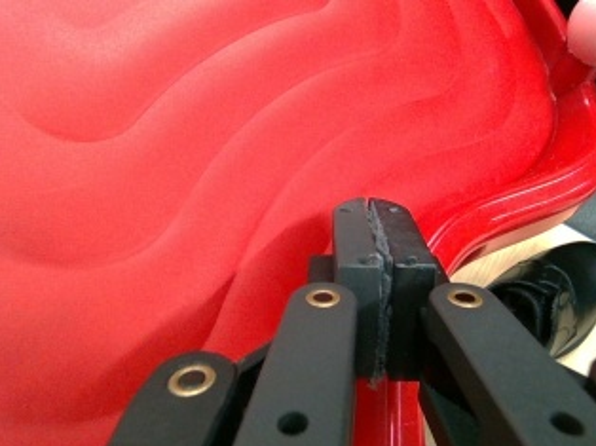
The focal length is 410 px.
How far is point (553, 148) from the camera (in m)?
0.162
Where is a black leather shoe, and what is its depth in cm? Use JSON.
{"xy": [553, 289], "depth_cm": 38.7}
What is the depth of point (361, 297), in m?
0.083
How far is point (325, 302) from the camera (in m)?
0.077
